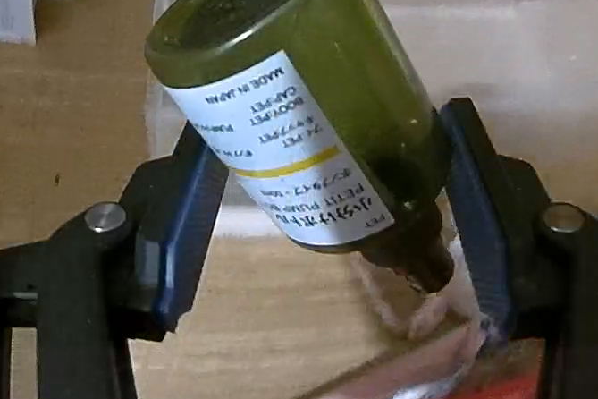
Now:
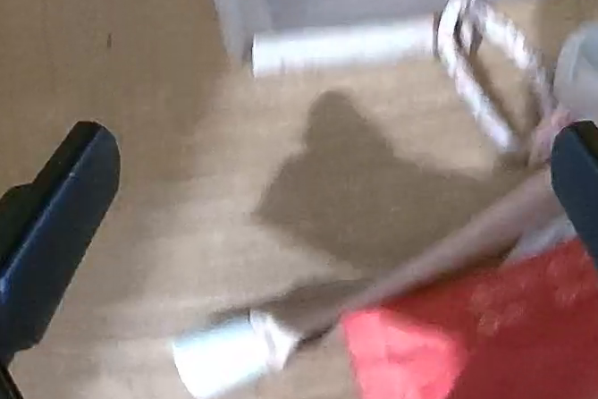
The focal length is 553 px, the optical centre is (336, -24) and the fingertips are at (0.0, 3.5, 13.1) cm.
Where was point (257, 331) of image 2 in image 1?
out of view
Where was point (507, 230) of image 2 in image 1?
[383, 389]
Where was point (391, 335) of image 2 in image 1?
out of view
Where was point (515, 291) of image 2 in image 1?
out of view
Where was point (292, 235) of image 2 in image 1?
[199, 371]
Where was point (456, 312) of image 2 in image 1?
out of view
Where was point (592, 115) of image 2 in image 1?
[466, 304]
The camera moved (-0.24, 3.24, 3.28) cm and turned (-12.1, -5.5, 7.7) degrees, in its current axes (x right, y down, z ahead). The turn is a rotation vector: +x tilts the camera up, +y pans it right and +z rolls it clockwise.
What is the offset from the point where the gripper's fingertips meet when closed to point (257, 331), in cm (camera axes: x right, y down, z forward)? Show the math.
Same point in image 1: out of view, so can't triangulate
Depth by eye ≈ 12.7 cm
Right of the camera ≈ -2.1 cm
Down from the camera ≈ 9.7 cm
From the fingertips = (right, down, depth) - fingertips = (-2.1, 9.7, 12.7) - (0.0, 3.5, 13.1) = (-2.1, 6.2, -0.4) cm
If I closed now, would that point be between the fingertips? no
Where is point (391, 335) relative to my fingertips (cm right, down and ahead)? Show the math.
Same point in image 1: out of view, so can't triangulate
Depth by eye ≈ 13.6 cm
Right of the camera ≈ 1.6 cm
Down from the camera ≈ 10.5 cm
From the fingertips = (right, down, depth) - fingertips = (1.6, 10.5, 13.6) - (0.0, 3.5, 13.1) = (1.6, 7.0, 0.5) cm
If I closed now, would that point be between the fingertips? no
